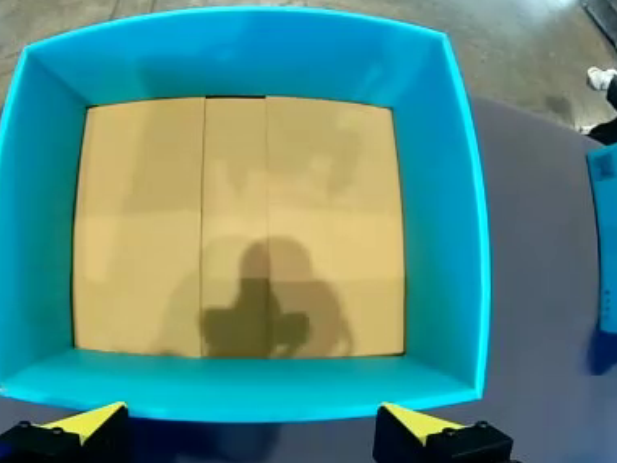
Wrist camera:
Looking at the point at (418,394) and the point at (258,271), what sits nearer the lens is the point at (418,394).
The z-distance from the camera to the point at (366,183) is 364 millimeters.
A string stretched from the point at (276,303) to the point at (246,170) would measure 138 millimeters.
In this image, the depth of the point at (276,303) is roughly 330 millimeters.
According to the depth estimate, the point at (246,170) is 345 millimeters from the camera.
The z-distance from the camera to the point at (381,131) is 376 millimeters.
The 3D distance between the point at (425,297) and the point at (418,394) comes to 113 millimeters.
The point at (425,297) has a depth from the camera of 311 millimeters.
